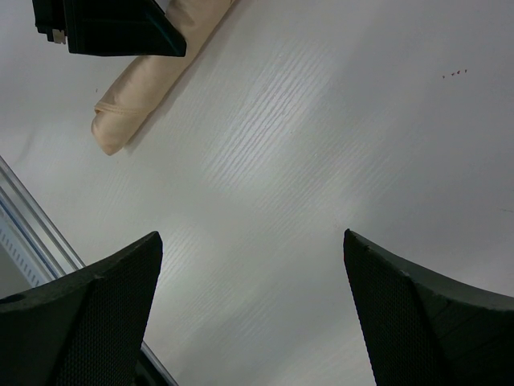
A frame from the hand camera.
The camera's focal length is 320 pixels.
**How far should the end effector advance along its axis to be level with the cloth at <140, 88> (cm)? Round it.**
About 18 centimetres

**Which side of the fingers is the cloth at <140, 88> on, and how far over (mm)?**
103 millimetres to the left

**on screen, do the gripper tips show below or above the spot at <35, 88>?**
Below

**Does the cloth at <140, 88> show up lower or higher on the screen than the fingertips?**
Higher

